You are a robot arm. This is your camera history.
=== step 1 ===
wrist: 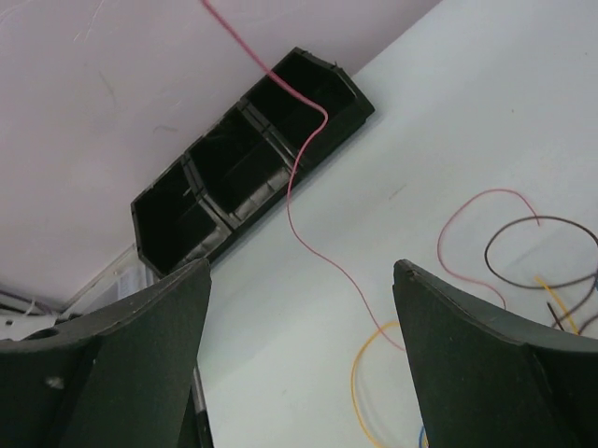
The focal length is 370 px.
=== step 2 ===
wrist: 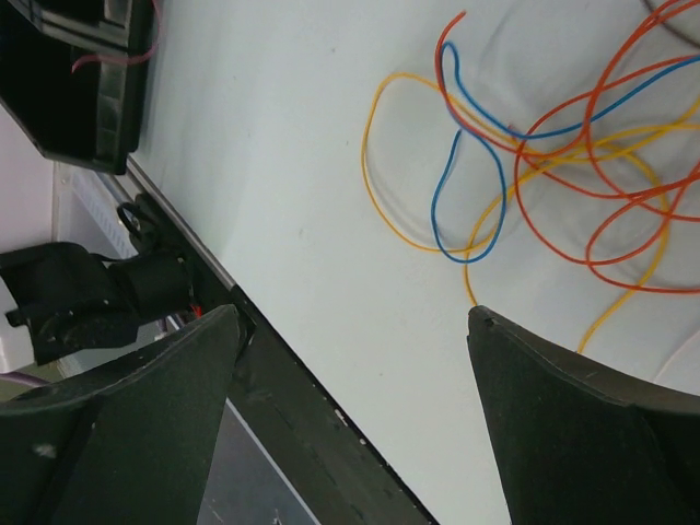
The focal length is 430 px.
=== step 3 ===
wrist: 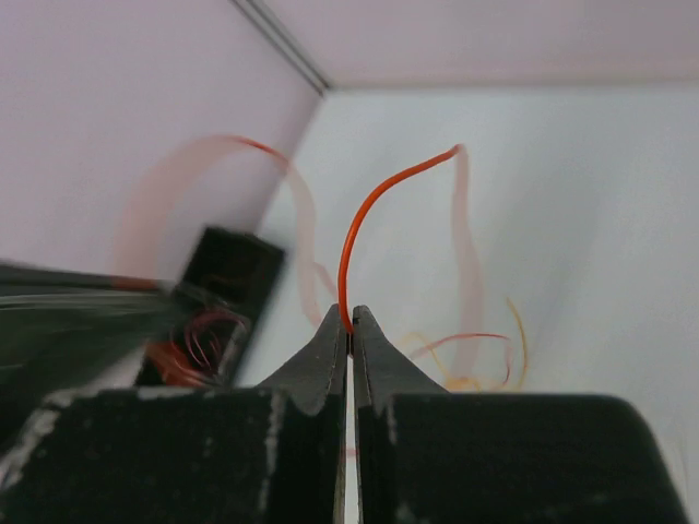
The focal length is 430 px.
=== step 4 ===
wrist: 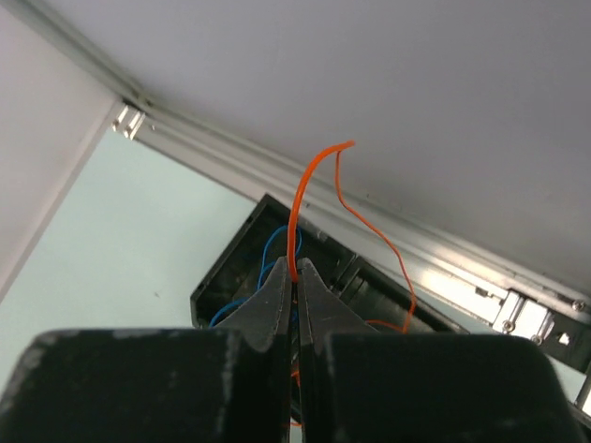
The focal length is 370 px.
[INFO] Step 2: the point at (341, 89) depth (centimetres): 26.5
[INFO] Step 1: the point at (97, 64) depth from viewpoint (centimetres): 48.4
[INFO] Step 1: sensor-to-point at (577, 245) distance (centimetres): 28.6
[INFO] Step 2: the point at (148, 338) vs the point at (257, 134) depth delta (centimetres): 20.1
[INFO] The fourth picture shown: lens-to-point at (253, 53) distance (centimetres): 27.6
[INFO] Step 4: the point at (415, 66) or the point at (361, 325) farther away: point at (415, 66)
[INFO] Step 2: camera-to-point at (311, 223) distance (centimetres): 31.0
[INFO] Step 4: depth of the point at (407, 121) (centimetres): 25.0
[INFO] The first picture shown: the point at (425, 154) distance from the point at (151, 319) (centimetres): 38.3
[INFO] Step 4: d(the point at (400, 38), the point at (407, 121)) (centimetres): 7.8
